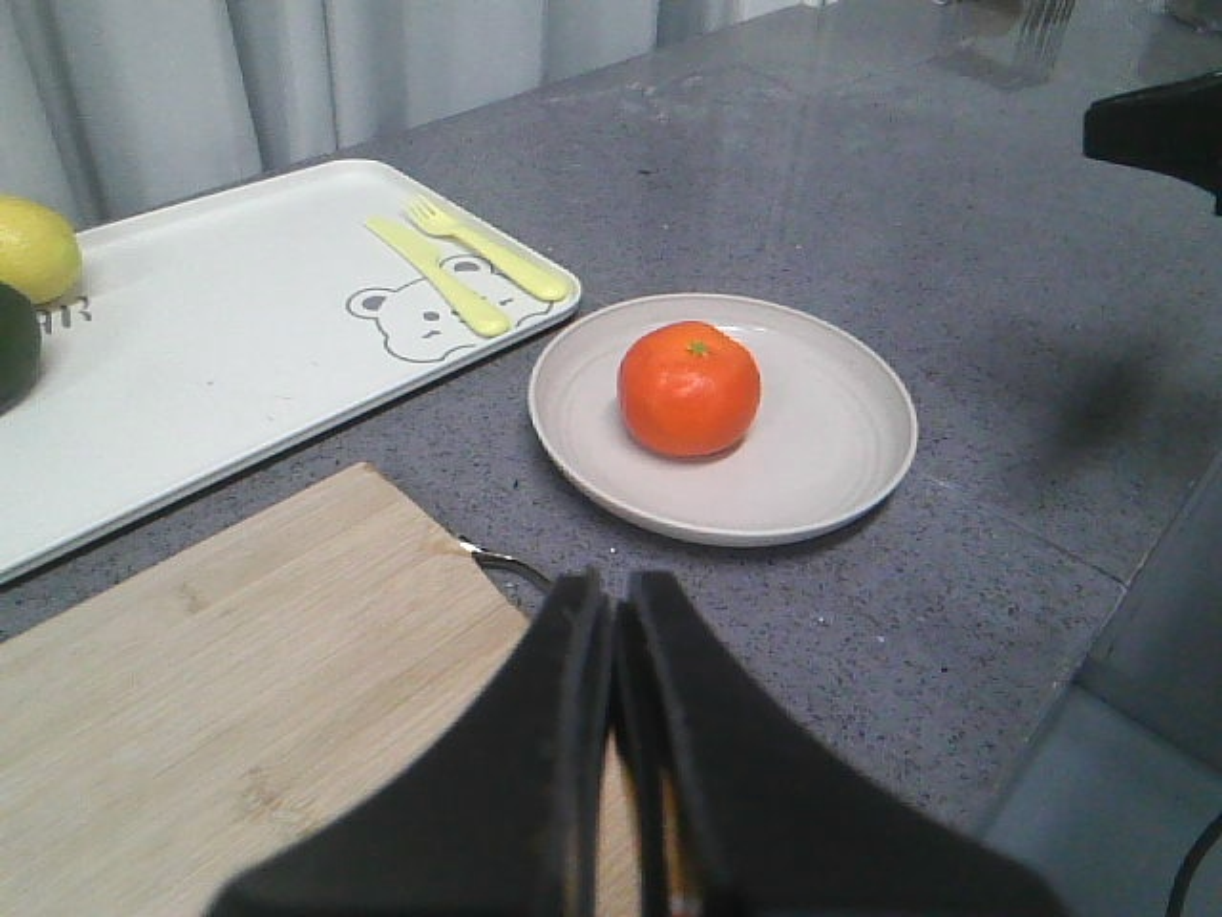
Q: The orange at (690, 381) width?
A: Approximately 71 mm.
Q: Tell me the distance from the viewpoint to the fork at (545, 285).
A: The depth is 593 mm.
